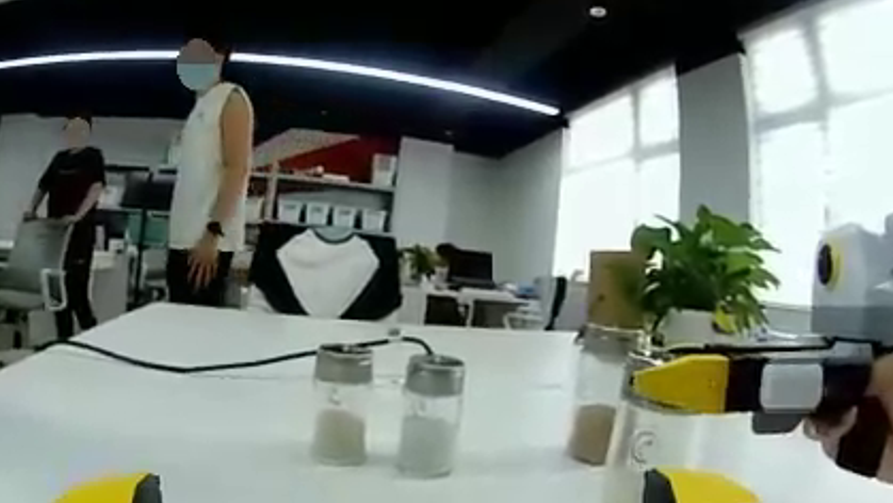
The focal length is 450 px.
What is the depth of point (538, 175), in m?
4.776
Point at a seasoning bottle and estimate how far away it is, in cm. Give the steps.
Pixel: (431, 393)
Edge pixels: (403, 413), (459, 418)
Size in pixels = sqrt((459 - 403)^2 + (418 - 413)^2) = 56 px
Actual size: about 4.1 cm
Distance = focal length * actual size / size in pixels = 450 * 4.1 / 56 = 32.9 cm
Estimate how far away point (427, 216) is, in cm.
522.2
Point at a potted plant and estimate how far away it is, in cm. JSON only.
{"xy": [706, 273], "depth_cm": 79.0}
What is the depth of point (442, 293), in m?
3.137
